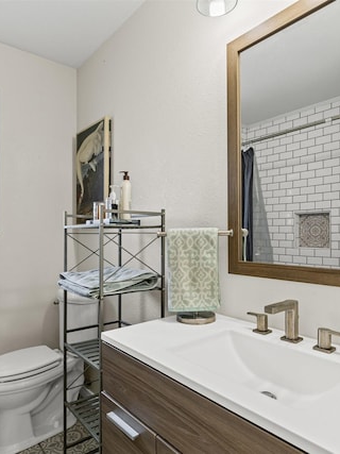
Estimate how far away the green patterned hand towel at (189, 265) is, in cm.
133.9
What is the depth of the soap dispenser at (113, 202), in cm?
174.2
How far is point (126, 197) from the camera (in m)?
1.787
